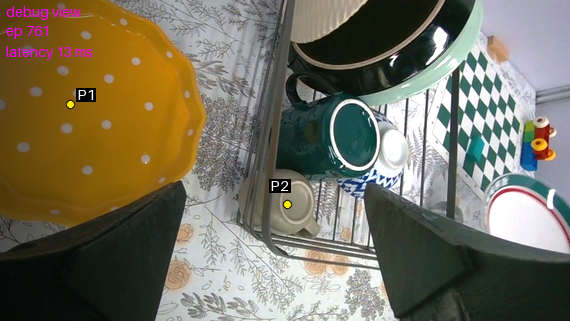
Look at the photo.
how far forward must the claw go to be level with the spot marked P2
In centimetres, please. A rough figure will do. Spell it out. Six centimetres.
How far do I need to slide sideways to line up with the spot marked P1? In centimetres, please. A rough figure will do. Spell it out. Seventeen centimetres to the left.
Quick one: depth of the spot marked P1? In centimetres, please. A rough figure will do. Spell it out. Twenty-six centimetres.
